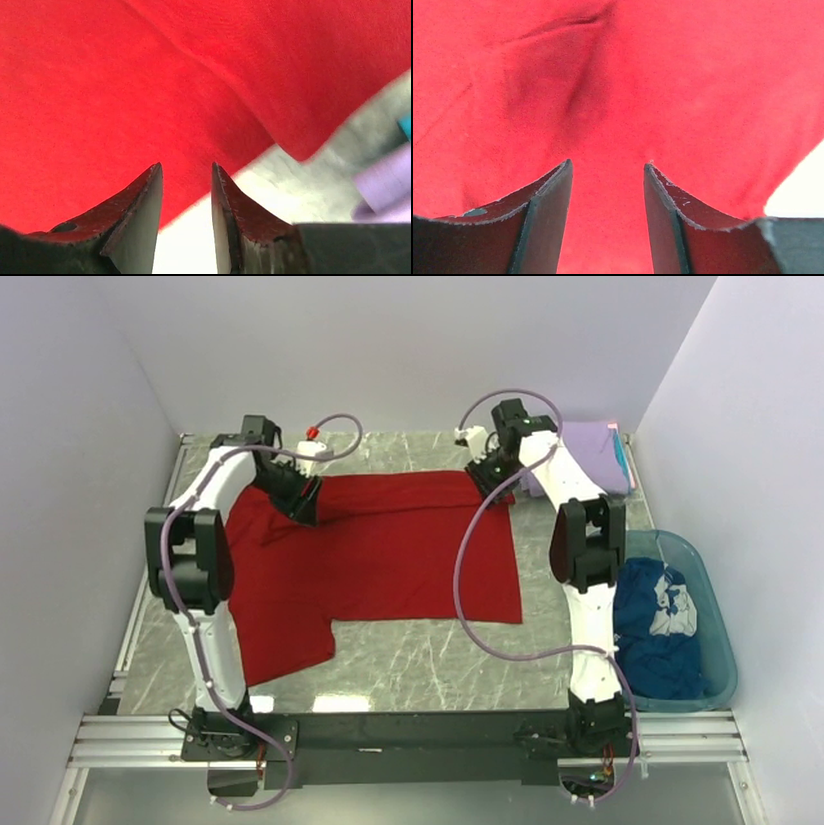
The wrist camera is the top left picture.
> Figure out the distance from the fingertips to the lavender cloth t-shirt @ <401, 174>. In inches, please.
4.4
